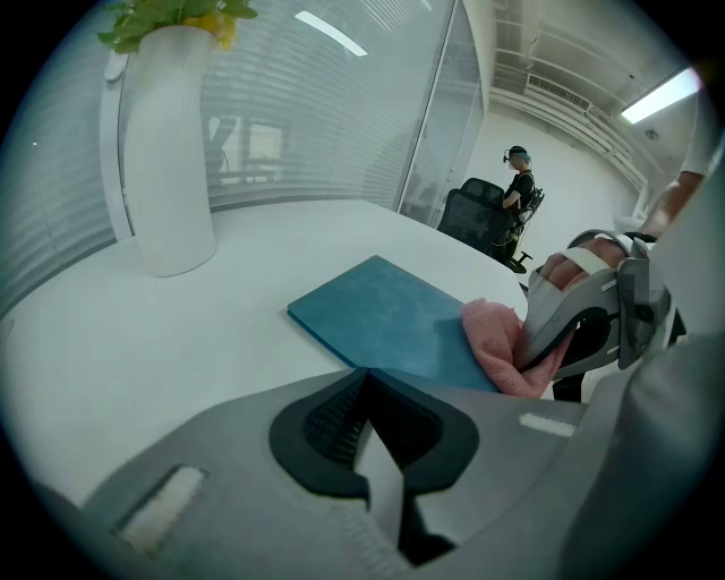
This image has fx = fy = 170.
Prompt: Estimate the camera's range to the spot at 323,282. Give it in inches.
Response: 7.5 in

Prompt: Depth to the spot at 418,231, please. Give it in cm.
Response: 46.3 cm

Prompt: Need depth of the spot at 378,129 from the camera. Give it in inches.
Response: 20.5 in

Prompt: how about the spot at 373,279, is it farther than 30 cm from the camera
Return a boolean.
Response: false

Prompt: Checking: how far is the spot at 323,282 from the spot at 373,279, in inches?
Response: 2.3 in

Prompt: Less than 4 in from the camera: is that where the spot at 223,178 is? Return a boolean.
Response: false

